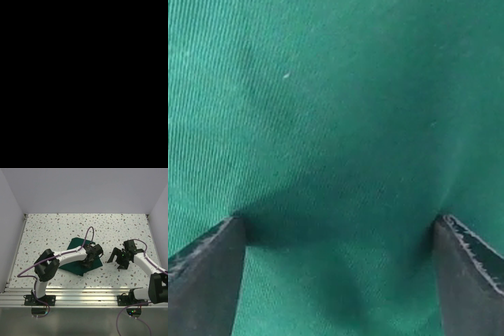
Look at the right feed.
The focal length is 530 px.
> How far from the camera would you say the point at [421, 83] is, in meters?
0.120 m
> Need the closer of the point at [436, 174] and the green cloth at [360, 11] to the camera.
the green cloth at [360, 11]
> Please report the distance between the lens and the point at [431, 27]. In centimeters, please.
11.2 cm
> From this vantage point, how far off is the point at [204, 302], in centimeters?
11.2 cm
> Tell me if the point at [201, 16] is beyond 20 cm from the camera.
no
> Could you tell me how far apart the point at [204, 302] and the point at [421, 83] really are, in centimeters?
6.6 cm
